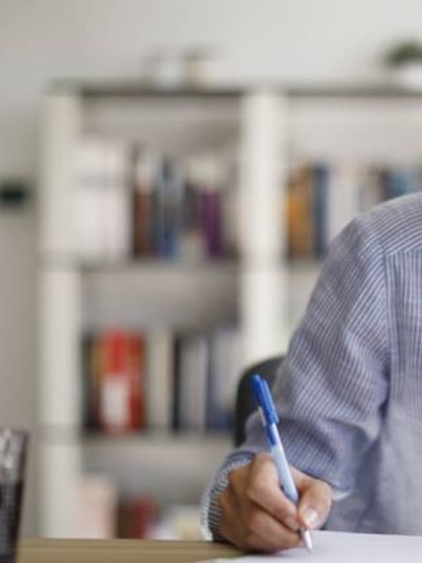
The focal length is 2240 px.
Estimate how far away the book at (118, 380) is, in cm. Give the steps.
Opposite edges: (120, 329), (121, 432)
Real size ≈ 22.3 cm
Size in the image = sqrt((121 - 120)^2 + (432 - 329)^2) = 103 px
Depth = focal length * real size / size in the image = 2240 * 22.3 / 103 = 485.0 cm
